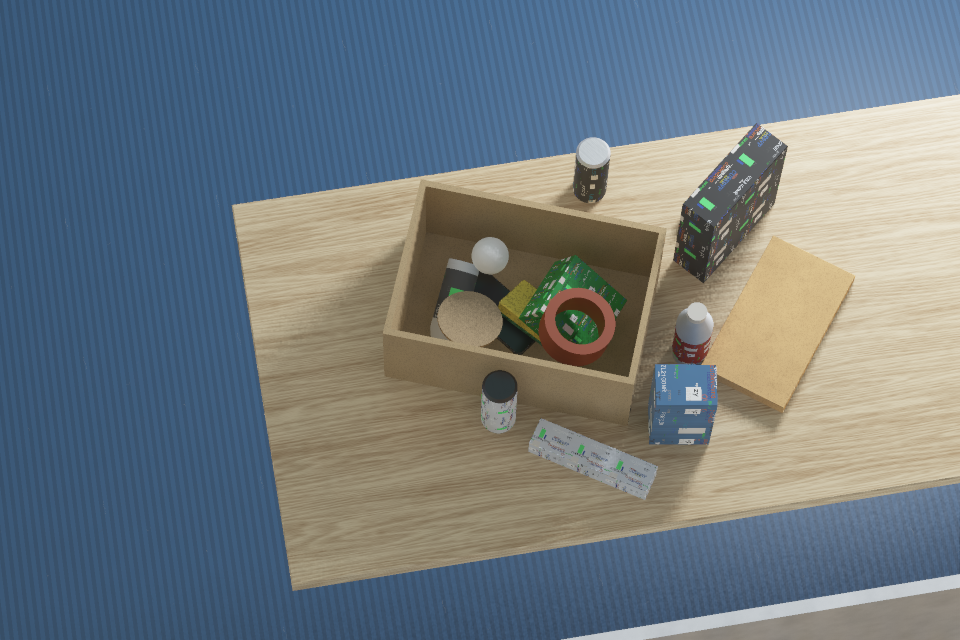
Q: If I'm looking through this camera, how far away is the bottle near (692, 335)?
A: 15.3 ft
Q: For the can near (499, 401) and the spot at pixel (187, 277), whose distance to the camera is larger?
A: the spot at pixel (187, 277)
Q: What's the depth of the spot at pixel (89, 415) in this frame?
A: 18.2 ft
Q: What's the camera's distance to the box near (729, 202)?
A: 15.3 ft
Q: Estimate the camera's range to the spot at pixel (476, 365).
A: 15.3 ft
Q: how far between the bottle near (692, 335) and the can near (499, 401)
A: 1.0 ft
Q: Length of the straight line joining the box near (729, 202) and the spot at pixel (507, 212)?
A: 1.1 ft
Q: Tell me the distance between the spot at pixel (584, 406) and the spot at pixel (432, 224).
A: 1.3 ft
